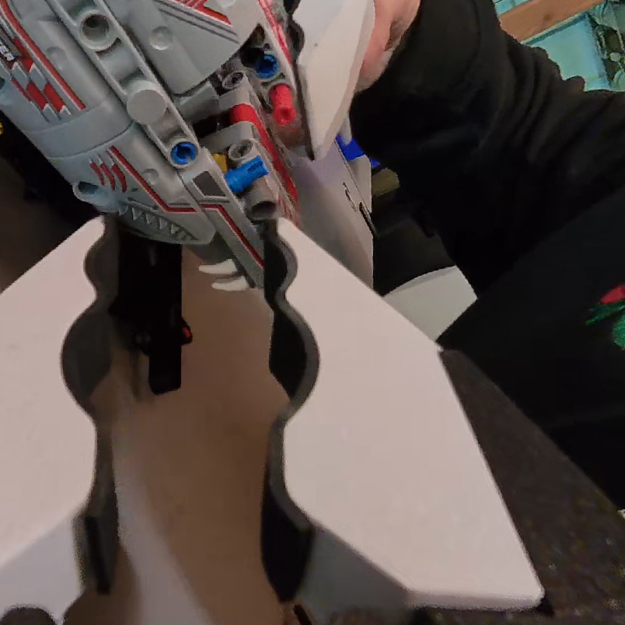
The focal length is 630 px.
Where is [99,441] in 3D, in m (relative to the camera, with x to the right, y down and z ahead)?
(-0.028, 0.016, 0.077)

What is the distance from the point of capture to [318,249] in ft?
0.40

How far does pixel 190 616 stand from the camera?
0.604 feet

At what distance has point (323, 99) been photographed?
0.584 ft

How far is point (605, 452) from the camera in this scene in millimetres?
289

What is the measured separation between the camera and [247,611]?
215mm

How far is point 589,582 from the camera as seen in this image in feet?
0.24

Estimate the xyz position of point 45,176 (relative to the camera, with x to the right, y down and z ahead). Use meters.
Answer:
(-0.070, -0.035, 0.151)

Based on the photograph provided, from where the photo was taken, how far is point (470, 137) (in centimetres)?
40.4

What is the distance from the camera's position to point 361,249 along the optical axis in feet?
2.15

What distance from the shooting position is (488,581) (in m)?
0.07
